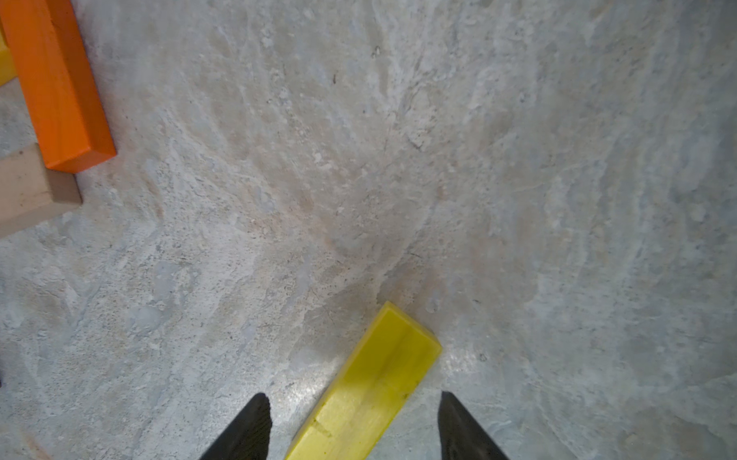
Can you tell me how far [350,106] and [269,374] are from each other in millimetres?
136

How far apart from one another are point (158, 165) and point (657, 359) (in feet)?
0.862

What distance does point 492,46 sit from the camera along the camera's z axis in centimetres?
13.7

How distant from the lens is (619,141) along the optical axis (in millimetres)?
134

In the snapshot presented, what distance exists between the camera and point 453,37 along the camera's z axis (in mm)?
138

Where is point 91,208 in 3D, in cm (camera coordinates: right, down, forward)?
(-15.8, -1.1, 14.5)

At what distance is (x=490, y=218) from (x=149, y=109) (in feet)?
0.613

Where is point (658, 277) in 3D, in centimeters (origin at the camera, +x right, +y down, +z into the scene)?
(13.0, 2.0, 13.2)

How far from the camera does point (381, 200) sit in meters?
0.138

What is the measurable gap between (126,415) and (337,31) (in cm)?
22.8

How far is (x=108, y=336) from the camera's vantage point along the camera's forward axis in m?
0.143

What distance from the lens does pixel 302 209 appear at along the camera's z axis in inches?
5.51

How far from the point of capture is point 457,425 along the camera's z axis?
0.075 metres

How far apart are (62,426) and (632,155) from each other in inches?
13.12

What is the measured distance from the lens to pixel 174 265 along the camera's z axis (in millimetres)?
142

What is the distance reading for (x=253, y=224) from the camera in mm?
141

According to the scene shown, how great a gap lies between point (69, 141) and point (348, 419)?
0.619ft

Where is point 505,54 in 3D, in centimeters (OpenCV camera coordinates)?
(6.3, -7.5, 13.7)
